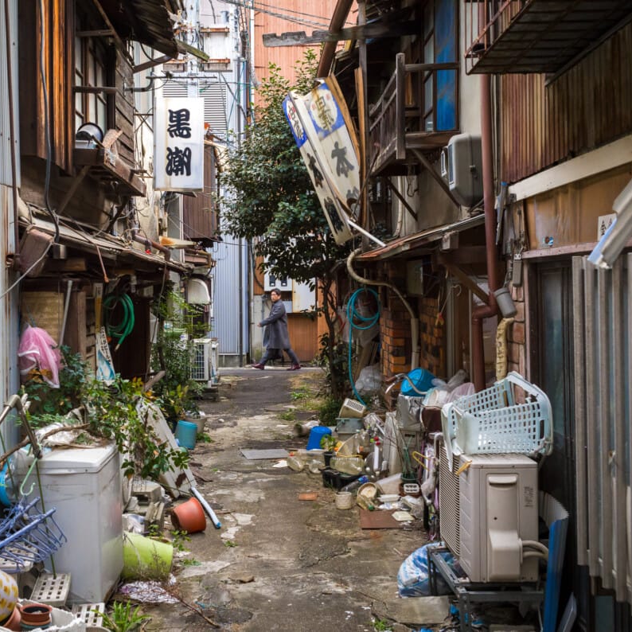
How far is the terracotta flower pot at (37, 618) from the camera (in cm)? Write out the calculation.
Opposite edges: (21, 616), (51, 616)
Real size ≈ 20.3 cm
Apparent size = 51 - 21 = 30 px
Focal length ≈ 730 px
Distance = focal length × real size / apparent size = 730 × 20.3 / 30 = 494.0 cm
